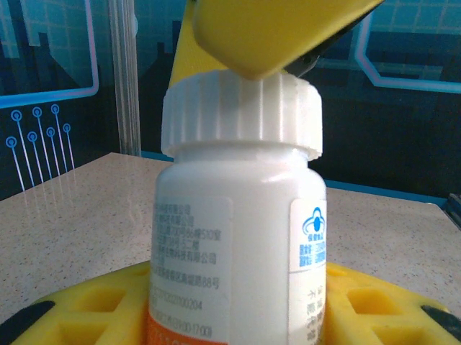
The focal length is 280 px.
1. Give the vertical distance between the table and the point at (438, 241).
About 0.0 inches.
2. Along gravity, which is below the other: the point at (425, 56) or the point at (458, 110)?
The point at (458, 110).
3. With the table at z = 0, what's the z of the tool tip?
About 6.3 inches.
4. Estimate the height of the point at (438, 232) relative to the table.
About 0.0 inches.
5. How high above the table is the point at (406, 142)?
About 3.8 inches.
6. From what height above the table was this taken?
About 9.0 inches.
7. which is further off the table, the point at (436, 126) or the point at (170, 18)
The point at (170, 18).
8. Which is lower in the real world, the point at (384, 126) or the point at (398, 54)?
The point at (384, 126).
